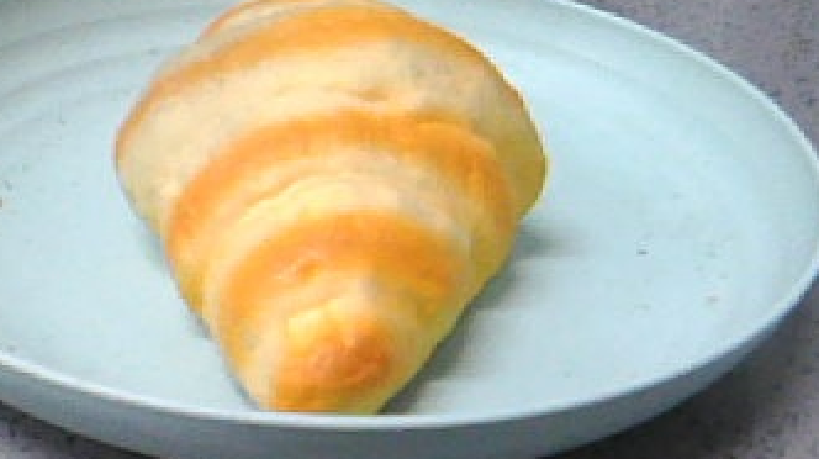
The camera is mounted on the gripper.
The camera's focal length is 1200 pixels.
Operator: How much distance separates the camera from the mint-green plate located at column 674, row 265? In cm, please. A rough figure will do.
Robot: 26 centimetres.
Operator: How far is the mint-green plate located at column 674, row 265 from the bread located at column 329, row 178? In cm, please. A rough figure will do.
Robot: Somewhere around 9 centimetres.
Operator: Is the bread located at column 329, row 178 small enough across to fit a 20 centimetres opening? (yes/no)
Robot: Yes.
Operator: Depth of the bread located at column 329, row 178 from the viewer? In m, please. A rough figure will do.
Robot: Approximately 0.22 metres.
